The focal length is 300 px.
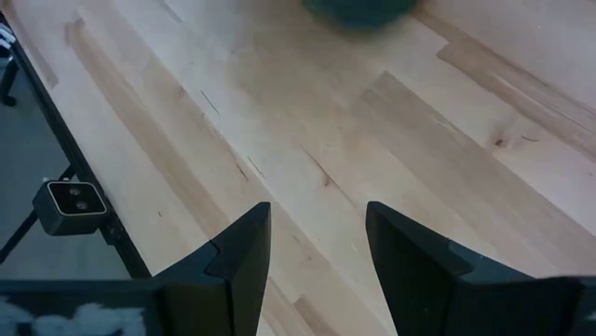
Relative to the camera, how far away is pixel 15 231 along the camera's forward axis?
161.3cm

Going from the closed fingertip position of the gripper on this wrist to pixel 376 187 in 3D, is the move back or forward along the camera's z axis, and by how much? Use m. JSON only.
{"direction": "forward", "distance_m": 0.113}

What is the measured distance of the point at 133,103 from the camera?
321 millimetres

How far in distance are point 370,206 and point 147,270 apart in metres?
0.258

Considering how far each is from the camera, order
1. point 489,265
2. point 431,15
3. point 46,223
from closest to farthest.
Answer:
1. point 489,265
2. point 431,15
3. point 46,223

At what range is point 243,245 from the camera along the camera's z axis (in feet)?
0.234

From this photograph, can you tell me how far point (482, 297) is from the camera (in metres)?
0.052

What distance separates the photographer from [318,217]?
0.234 meters

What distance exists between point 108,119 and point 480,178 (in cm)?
35.9

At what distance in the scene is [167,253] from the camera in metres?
0.279

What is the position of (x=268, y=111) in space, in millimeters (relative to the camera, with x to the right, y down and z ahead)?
(-24, -49, 263)

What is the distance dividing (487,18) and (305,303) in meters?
0.244

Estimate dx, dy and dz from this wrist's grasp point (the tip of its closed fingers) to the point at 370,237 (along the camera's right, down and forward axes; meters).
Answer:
(0.014, 0.005, -0.007)

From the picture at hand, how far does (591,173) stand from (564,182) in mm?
14

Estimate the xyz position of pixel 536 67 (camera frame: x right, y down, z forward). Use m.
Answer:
(0.158, -0.066, 0.197)

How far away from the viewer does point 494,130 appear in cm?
20.1

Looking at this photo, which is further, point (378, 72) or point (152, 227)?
point (152, 227)

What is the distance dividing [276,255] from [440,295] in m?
0.189

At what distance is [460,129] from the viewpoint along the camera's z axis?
0.683ft

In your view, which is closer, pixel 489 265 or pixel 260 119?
pixel 489 265

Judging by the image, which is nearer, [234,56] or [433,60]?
[433,60]

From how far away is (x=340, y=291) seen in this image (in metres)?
0.221

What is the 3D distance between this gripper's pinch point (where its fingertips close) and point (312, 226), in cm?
12.9

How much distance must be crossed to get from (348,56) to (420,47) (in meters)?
0.054

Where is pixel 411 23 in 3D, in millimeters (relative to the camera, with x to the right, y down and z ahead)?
(88, -110, 230)

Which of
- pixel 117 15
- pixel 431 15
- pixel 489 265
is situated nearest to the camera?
pixel 489 265

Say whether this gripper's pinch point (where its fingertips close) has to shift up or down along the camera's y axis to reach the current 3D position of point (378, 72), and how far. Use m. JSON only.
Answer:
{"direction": "up", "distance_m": 0.092}
